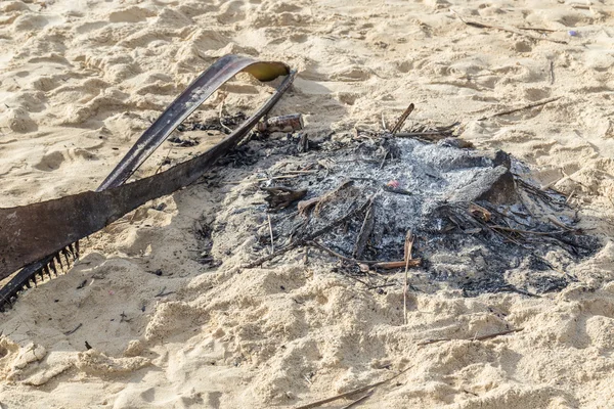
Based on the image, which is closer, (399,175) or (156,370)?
(156,370)

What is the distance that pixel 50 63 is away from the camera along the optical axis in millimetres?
5234

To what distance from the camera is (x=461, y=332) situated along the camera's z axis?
118 inches

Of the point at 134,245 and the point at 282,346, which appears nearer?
the point at 282,346

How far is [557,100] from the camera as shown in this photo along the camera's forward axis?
4.74m

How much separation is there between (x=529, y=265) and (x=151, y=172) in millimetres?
2108

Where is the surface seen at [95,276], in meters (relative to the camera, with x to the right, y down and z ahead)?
(-0.96, 0.33, 3.39)

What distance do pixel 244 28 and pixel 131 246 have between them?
2726 millimetres

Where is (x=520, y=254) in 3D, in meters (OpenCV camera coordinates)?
(0.98, 0.23, 3.41)

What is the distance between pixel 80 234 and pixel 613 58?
12.6ft

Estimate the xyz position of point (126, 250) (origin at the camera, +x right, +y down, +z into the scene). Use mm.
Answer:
(-870, 219, 3578)

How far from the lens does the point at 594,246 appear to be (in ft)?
11.5

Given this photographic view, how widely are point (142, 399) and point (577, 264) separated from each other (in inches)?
78.4

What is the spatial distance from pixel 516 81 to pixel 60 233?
3.18m

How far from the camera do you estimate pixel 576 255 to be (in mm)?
3443

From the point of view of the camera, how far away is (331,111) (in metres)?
4.75

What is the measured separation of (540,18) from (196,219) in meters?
3.45

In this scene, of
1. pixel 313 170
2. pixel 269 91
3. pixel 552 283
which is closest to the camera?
pixel 552 283

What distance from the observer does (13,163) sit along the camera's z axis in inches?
167

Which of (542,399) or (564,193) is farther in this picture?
(564,193)

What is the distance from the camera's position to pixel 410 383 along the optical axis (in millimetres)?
2766

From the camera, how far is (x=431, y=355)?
288cm

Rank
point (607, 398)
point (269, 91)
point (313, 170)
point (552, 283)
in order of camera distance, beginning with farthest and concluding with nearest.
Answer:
point (269, 91), point (313, 170), point (552, 283), point (607, 398)
